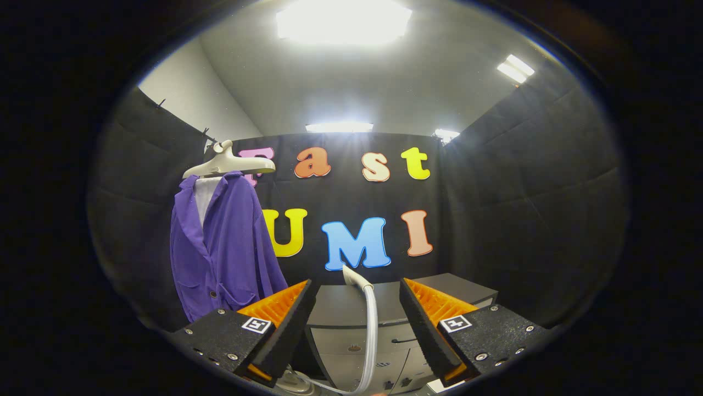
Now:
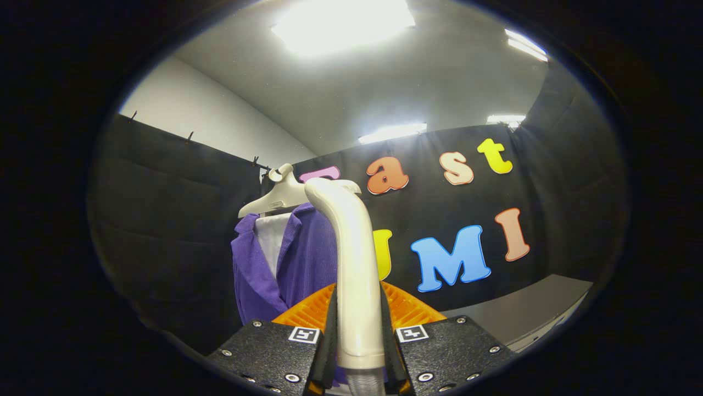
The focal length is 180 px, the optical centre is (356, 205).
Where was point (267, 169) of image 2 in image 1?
[213, 141]
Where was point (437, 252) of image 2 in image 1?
[343, 235]
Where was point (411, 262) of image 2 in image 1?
[320, 241]
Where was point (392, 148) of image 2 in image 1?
[325, 140]
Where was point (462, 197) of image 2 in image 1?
[374, 192]
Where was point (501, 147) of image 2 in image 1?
[424, 157]
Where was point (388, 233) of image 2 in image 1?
[303, 212]
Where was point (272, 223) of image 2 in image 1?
[207, 183]
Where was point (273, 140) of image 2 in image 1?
[226, 114]
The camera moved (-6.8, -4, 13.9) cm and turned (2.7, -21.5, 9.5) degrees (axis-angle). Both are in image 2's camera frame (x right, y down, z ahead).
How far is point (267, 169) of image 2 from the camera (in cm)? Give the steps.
In image 1: (213, 141)
Lens distortion: too large to triangulate
Depth by eye ≈ 137.6 cm
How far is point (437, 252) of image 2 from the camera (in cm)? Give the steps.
In image 1: (343, 235)
Lens distortion: too large to triangulate
Depth by eye ≈ 74.5 cm
